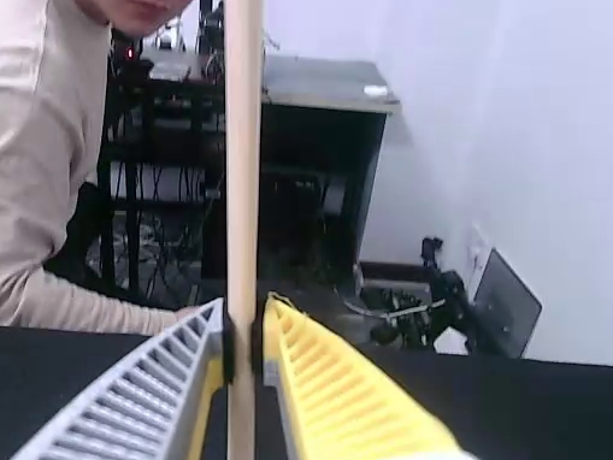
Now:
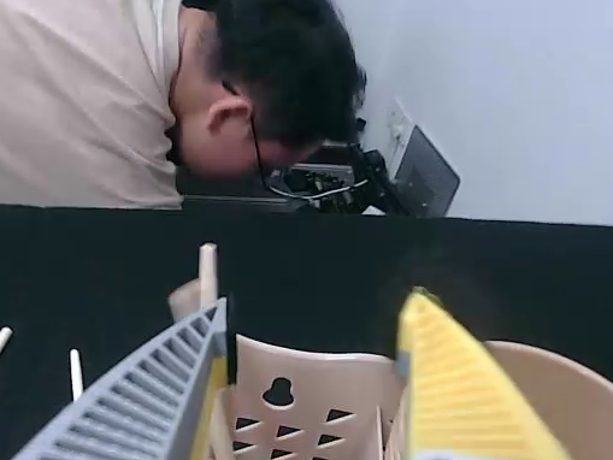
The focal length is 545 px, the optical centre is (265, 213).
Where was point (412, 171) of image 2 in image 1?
[491, 294]
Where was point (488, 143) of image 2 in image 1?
[568, 272]
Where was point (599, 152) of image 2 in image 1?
out of view
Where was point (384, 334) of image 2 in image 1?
out of view
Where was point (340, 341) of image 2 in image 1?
out of view
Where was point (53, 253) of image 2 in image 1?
hidden
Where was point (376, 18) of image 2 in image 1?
[450, 146]
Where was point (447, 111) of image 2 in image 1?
[524, 236]
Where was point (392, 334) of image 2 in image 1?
out of view
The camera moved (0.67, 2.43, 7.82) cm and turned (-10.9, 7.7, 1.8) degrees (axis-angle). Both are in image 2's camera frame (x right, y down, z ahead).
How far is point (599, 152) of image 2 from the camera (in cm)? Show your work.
Same point in image 1: out of view, so can't triangulate
Estimated depth ~ 92.7 cm
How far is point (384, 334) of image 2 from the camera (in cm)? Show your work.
Same point in image 1: out of view, so can't triangulate
Estimated depth ~ 41.0 cm
